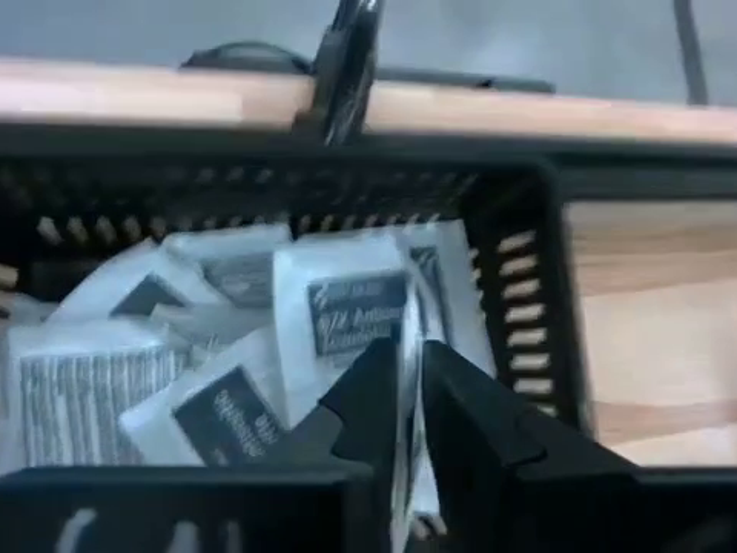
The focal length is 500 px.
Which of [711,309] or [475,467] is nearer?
[475,467]

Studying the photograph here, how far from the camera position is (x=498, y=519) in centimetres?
6.2

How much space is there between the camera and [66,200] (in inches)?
5.10

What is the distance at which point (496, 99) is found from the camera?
0.187 meters

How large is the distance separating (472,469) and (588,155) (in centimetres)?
14.8

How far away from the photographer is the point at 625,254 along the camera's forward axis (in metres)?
0.204

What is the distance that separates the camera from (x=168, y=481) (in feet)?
0.113

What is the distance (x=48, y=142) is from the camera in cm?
11.8

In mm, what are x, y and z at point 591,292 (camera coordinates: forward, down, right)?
(196, 6, 88)

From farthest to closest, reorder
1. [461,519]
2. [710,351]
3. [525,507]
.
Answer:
[710,351], [461,519], [525,507]

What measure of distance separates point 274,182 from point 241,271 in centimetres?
2.9

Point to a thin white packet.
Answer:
(409, 332)

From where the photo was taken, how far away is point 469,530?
7.3 cm

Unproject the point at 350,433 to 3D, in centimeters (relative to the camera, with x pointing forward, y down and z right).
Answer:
(6.5, 2.1, -0.2)

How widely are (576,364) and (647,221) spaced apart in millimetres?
109

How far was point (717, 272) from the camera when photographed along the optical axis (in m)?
0.216

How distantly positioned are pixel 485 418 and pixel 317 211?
96 mm

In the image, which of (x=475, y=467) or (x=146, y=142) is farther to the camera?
(x=146, y=142)
